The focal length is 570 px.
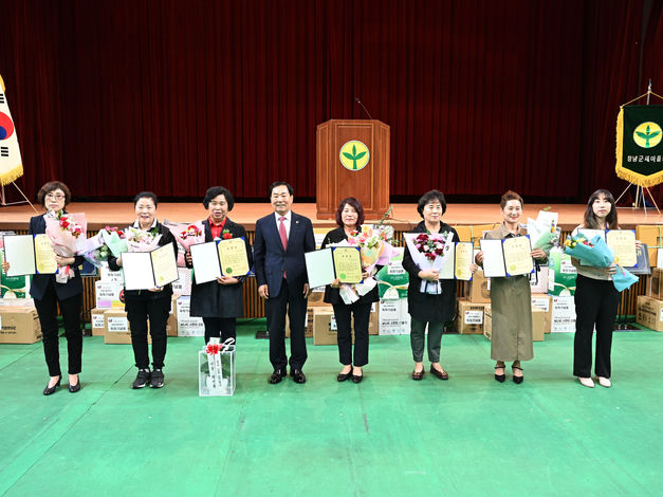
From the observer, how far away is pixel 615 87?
8710 mm

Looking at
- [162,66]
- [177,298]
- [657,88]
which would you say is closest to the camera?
[177,298]

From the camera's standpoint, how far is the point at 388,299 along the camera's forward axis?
16.6 feet

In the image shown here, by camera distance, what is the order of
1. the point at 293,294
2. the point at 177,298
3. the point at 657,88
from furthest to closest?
the point at 657,88 → the point at 177,298 → the point at 293,294

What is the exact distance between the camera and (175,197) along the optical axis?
9976mm

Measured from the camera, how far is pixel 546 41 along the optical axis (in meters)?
9.78

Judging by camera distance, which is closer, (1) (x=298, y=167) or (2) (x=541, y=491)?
(2) (x=541, y=491)

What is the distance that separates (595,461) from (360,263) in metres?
1.64

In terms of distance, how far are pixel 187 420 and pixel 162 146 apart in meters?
7.43

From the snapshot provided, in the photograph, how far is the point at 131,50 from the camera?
31.0ft

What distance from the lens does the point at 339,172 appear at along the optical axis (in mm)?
5311

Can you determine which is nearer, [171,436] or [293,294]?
[171,436]

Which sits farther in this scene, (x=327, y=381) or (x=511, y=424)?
(x=327, y=381)

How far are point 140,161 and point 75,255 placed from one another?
668 centimetres

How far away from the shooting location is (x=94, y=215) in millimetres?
6667

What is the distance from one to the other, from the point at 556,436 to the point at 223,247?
7.20ft

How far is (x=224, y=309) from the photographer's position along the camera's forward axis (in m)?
3.67

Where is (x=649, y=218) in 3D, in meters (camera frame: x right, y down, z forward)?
(3.46, -0.33, 6.27)

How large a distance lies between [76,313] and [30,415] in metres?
0.65

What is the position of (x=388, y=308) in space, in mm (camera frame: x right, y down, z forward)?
(504, 528, 5061)

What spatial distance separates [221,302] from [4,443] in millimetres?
1400

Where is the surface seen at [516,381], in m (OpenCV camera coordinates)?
(1.24, 0.89, 3.84)

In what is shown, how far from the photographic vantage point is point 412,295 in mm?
3825
